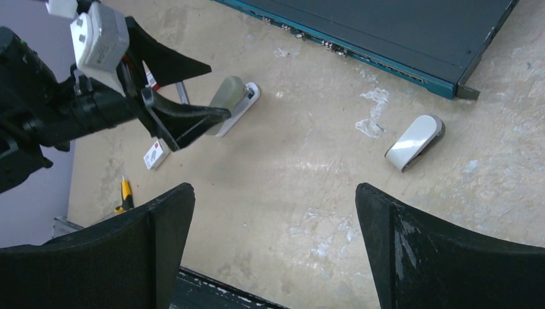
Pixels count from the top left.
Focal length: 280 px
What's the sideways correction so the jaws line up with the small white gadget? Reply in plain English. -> I'd say 13.5cm to the right.
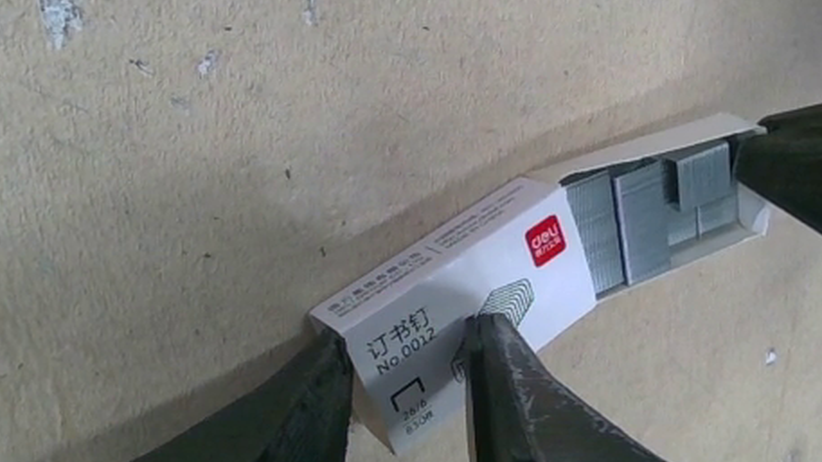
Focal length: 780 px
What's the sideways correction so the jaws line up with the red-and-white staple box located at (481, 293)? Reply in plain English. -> I'd say 1.1cm to the right.
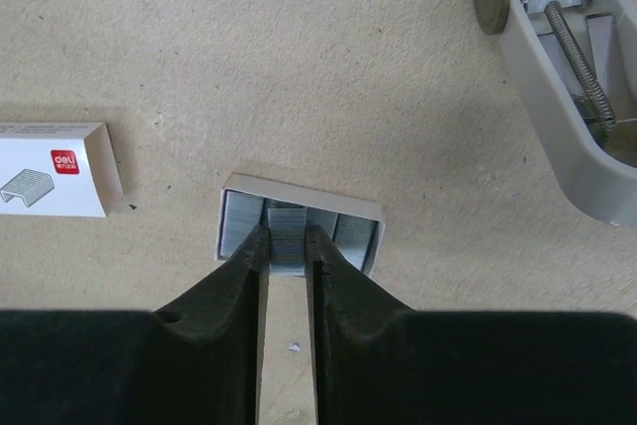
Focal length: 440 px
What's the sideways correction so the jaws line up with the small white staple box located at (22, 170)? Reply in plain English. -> I'd say 8.8cm to the left.
